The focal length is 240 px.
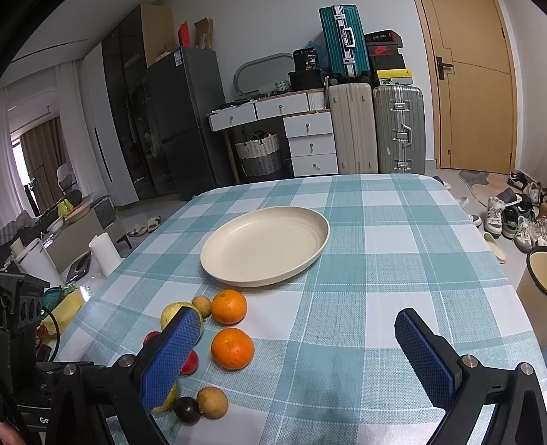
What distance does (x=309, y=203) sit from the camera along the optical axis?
56.1 cm

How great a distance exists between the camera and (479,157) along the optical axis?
192.5cm

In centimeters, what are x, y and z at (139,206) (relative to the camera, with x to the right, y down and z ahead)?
(-190.4, -26.3, 297.5)

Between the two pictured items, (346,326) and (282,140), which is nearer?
(346,326)

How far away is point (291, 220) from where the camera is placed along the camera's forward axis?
48.1 cm

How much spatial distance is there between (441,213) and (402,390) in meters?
0.384

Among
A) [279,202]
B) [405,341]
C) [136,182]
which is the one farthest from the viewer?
[136,182]

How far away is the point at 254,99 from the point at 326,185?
1719mm

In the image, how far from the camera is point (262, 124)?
7.189ft

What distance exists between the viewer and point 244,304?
11.35 inches

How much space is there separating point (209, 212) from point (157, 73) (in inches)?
92.13

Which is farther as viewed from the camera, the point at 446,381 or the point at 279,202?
the point at 279,202

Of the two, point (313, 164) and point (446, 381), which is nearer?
point (446, 381)

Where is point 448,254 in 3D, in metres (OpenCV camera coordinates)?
(0.277, 0.045, 0.299)

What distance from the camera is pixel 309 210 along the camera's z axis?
0.453 meters

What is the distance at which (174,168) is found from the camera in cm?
252.3

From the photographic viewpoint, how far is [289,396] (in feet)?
0.605

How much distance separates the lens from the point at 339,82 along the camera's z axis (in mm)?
1706

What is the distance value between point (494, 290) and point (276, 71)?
2.481 meters

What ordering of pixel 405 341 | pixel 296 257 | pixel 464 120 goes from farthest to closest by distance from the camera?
pixel 464 120
pixel 296 257
pixel 405 341

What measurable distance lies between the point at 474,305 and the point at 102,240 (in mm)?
939

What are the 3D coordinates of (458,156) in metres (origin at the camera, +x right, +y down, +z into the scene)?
(2.083, -0.837, 2.033)

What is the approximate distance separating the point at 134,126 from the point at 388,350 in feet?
10.969
